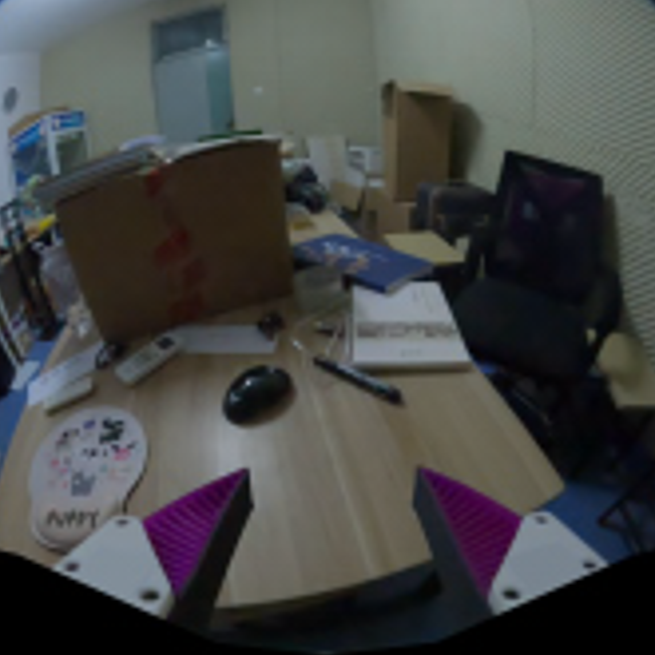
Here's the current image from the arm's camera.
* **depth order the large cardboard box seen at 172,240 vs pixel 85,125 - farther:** pixel 85,125
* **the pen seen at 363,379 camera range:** 47.1 cm
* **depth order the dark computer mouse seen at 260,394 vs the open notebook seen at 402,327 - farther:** the open notebook
